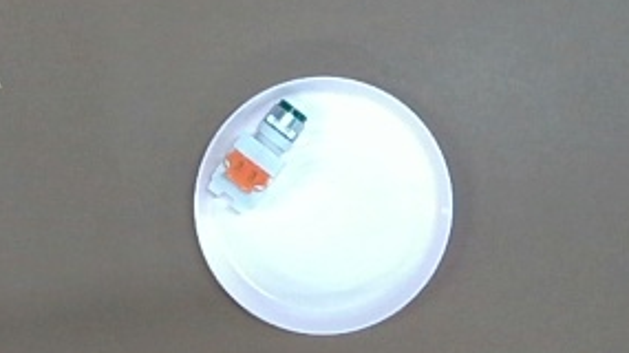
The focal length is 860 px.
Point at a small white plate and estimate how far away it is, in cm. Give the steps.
Position in the image: (340, 241)
Edge pixels: (195, 206), (451, 206)
Size in the image = 451 − 195 = 256 px
Real size ≈ 18.3 cm
Distance = focal length × real size / size in the image = 860 × 18.3 / 256 = 61.5 cm
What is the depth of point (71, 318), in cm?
64.5
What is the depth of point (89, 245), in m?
0.640
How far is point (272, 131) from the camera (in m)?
0.600
